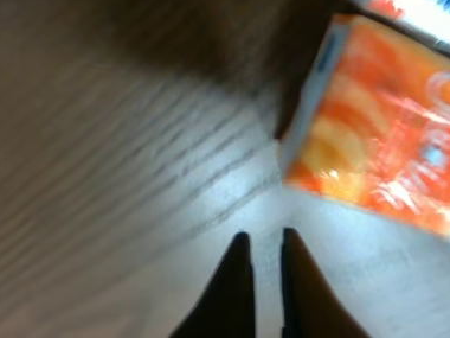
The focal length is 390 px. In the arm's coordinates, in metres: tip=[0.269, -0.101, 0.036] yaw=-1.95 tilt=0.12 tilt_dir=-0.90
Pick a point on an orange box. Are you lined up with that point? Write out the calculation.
Orange box: at (419, 144)
Spot straight below the gripper: (252, 176)
Offset right in the picture ≈ 0.048 m
Offset up in the picture ≈ 0.022 m
Picture right, in the arm's axes = (cos(yaw), sin(yaw)) = (cos(-1.95), sin(-1.95)) = (-0.370, -0.929)
Picture up, in the arm's axes = (-sin(yaw), cos(yaw)) = (0.929, -0.370)
Move = offset right × picture right + offset up × picture up = 0.048 × (-0.370, -0.929) + 0.022 × (0.929, -0.370) = (0.003, -0.053) m
New position = tip + move = (0.269, -0.101) + (0.003, -0.053) = (0.272, -0.154) m
Length of the move = √(0.003² + (-0.053)²) = 0.053 m
Lined up (within 0.02 m)? 0.053 ≥ 0.02, so no
